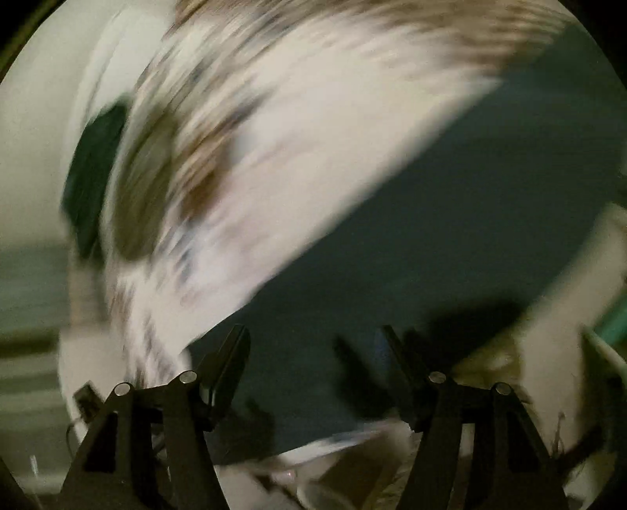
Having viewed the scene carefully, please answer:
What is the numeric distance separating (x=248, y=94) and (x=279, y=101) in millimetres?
26

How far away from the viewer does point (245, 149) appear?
11.0 cm

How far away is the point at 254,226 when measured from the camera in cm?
11.8

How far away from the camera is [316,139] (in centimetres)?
9.2

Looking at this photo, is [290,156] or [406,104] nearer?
[406,104]

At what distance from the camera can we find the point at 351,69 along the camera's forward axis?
77mm

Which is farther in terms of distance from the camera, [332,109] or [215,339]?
[215,339]

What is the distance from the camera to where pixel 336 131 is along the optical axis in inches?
3.45

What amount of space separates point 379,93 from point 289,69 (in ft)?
0.17

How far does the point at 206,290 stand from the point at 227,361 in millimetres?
81

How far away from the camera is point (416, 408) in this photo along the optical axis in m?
0.06

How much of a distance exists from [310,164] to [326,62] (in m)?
0.05

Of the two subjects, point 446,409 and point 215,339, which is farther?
point 215,339

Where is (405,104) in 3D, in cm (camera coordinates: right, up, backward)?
(3.6, 6.1, -7.2)

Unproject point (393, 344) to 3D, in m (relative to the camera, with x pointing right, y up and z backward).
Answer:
(0.032, -0.032, -0.088)

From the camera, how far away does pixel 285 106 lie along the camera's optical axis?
3.73 inches

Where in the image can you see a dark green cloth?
(92, 181)

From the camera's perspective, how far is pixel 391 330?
95 mm
